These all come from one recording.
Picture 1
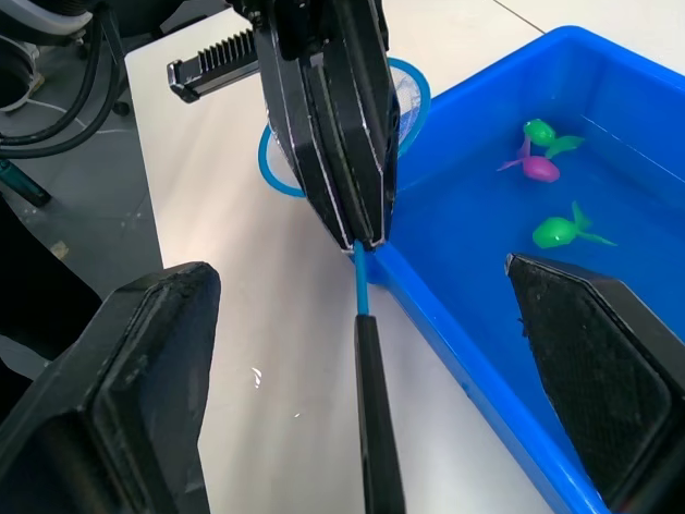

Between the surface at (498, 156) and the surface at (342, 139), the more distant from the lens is the surface at (498, 156).
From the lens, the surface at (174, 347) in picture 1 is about 6.5 cm away.
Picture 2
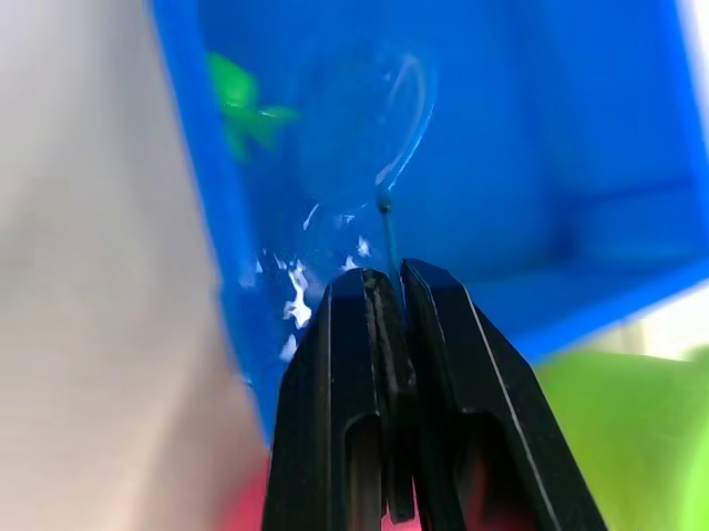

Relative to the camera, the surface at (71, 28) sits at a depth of 14.0 cm.
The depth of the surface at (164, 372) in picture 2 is 13.6 cm.
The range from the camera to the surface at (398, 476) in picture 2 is 6.1 cm.
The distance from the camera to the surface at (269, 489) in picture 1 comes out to 22.8 cm.
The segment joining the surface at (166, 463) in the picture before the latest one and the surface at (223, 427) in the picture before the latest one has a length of 20.8 cm.
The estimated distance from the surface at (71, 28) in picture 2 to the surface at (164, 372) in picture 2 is 11.7 cm.
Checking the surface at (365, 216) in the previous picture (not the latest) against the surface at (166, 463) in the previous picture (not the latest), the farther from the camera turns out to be the surface at (365, 216) in the previous picture (not the latest).
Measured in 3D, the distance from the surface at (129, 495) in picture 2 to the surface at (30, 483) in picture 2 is 2.7 cm.
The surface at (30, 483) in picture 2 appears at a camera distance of 12.5 cm.
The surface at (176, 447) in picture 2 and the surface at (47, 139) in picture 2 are 10.7 cm apart.
